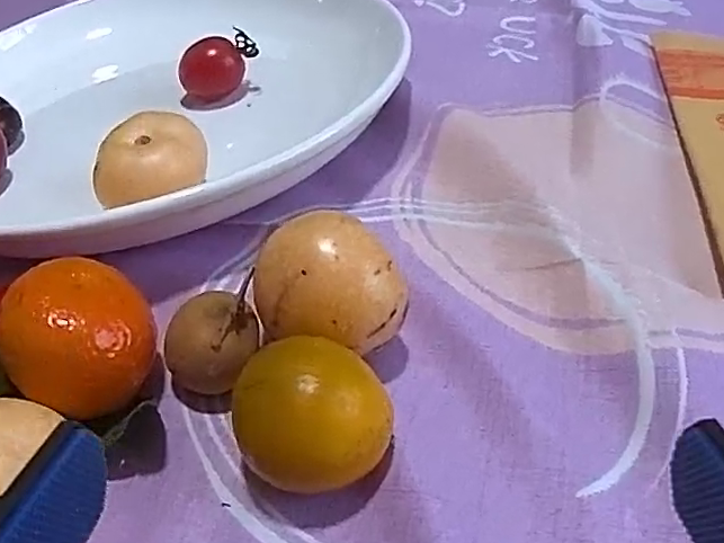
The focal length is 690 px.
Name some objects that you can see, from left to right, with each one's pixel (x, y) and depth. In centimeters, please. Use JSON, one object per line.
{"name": "yellow-brown round fruit", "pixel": [151, 154], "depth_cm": 22.8}
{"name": "yellow-brown round fruit", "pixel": [208, 341], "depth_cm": 17.9}
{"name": "yellow-brown round fruit", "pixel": [309, 415], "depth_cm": 15.2}
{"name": "yellow-brown round fruit", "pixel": [324, 274], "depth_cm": 17.6}

